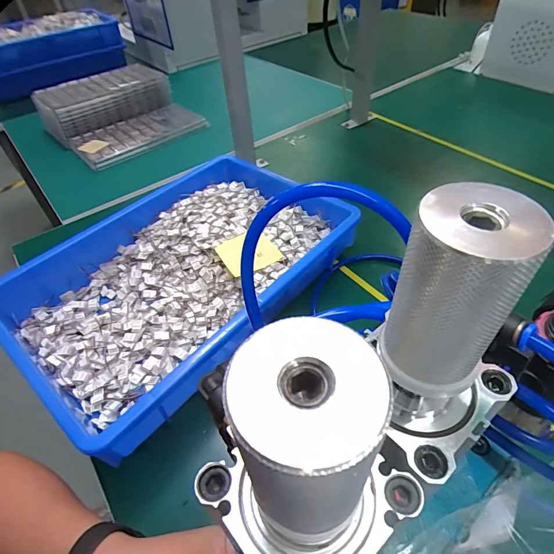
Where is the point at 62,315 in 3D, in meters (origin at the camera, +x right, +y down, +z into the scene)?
(-0.290, 0.052, 0.498)

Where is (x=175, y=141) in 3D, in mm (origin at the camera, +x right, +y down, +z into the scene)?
(-242, -322, 880)

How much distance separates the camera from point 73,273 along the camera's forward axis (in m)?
0.539

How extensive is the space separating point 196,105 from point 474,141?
78.2cm

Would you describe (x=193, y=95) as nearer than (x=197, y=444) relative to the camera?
No

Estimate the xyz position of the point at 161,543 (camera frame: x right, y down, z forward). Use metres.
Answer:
(-0.086, 0.199, 0.275)

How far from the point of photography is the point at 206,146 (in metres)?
0.895

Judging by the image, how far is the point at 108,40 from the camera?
113.9 centimetres

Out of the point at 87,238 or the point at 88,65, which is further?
the point at 88,65

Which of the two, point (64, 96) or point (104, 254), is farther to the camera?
point (64, 96)

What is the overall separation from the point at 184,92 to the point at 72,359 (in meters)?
0.867

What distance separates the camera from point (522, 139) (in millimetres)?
955

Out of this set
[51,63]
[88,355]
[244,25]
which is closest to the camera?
[88,355]

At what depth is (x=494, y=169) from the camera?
70.5 centimetres

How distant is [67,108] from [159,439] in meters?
0.775

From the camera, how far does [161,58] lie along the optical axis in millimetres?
1227

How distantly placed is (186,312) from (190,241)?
11.6cm

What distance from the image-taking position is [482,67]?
3.475ft

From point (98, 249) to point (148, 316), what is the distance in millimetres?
147

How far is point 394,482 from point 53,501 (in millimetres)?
337

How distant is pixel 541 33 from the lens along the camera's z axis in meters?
0.917

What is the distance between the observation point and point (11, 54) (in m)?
1.035

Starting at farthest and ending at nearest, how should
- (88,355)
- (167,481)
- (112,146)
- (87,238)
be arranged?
(112,146) > (87,238) > (88,355) > (167,481)
